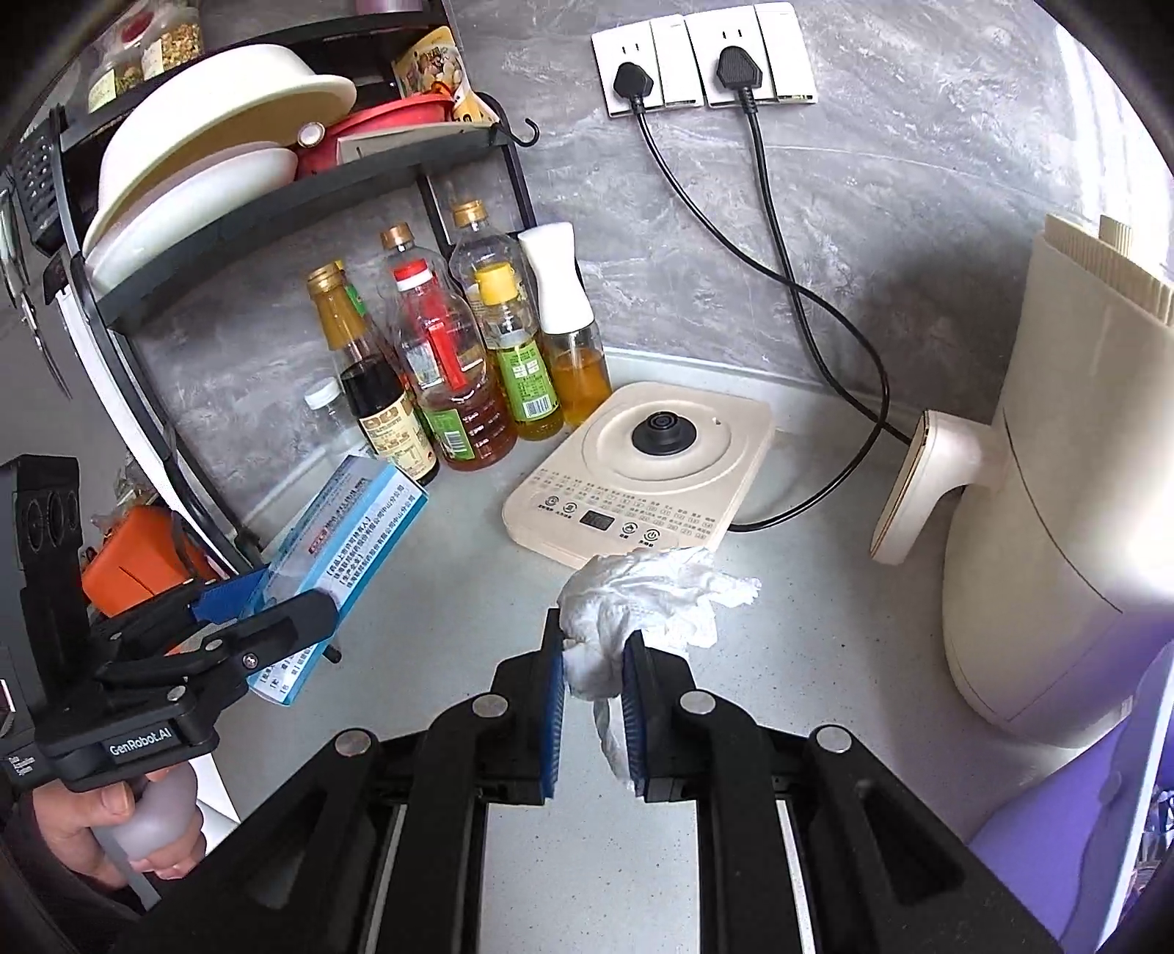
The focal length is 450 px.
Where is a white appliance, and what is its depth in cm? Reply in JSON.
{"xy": [658, 472], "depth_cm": 35.5}
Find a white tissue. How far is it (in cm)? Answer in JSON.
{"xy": [674, 610], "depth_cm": 11.5}
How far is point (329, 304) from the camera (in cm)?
32.4
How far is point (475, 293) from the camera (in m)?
0.387
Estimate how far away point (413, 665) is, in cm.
30.0
